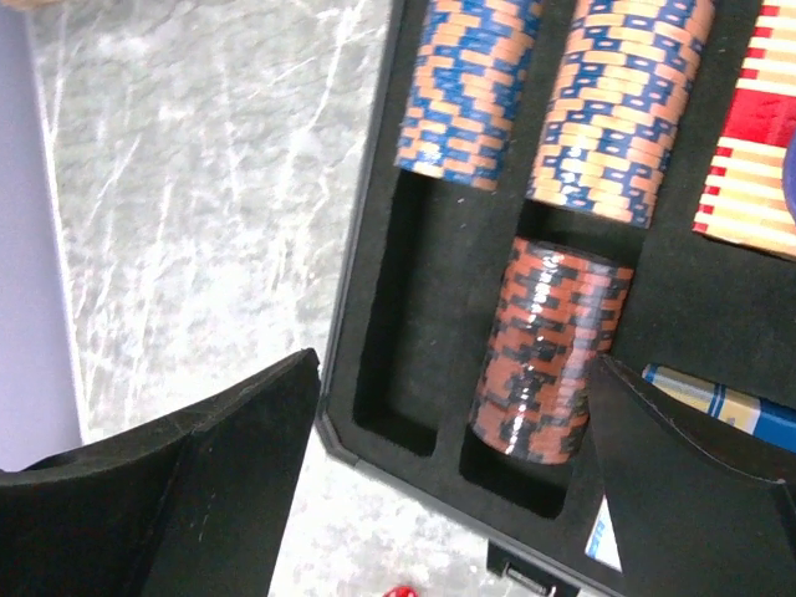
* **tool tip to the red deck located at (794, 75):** 116 millimeters
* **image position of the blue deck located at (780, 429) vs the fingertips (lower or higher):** lower
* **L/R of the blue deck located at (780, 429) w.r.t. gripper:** right
